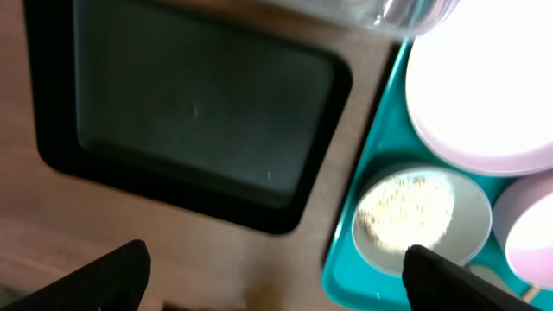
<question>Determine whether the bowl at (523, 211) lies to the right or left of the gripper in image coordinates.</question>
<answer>right</answer>
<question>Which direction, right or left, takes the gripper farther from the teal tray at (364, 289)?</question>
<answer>left</answer>
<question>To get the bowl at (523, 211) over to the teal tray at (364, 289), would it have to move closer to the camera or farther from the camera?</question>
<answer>farther</answer>
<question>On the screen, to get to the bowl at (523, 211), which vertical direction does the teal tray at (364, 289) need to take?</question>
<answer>up</answer>
